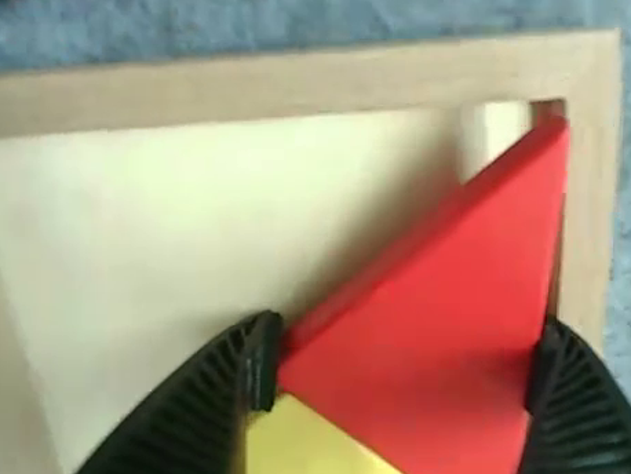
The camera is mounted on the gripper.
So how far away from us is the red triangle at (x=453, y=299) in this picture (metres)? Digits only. 0.104
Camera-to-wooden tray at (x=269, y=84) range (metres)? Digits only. 0.098
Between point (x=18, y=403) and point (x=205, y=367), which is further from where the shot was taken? point (x=18, y=403)
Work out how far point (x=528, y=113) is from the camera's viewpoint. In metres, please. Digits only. 0.107
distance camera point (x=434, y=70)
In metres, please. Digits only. 0.098
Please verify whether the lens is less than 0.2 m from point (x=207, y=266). yes
